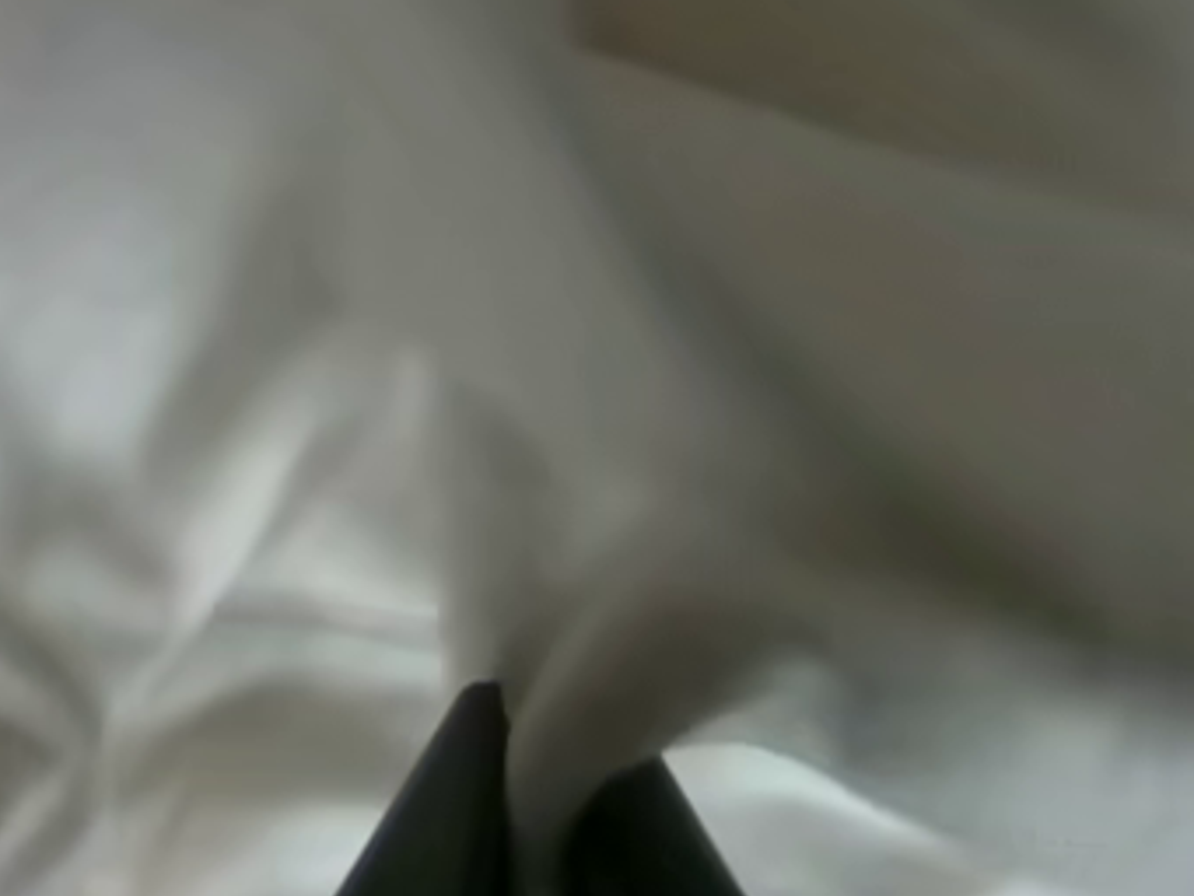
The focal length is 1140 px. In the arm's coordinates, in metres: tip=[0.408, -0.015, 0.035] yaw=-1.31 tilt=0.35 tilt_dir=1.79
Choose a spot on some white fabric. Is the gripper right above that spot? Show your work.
White fabric: pixel (894, 306)
Going straight down, the gripper lands at: (664, 505)
Offset right in the picture ≈ 0.021 m
Offset up in the picture ≈ 0.027 m
Picture right, in the arm's axes = (cos(yaw), sin(yaw)) = (cos(-1.31), sin(-1.31)) = (0.258, -0.966)
Picture up, in the arm's axes = (-sin(yaw), cos(yaw)) = (0.966, 0.258)
Move = offset right × picture right + offset up × picture up = 0.021 × (0.258, -0.966) + 0.027 × (0.966, 0.258) = (0.032, -0.013) m
Goal = tip + move = (0.408, -0.015) + (0.032, -0.013) = (0.440, -0.028) m
Length of the move = √(0.032² + (-0.013)²) = 0.035 m
Lined up (within 0.02 m)? 0.035 ≥ 0.02, so no
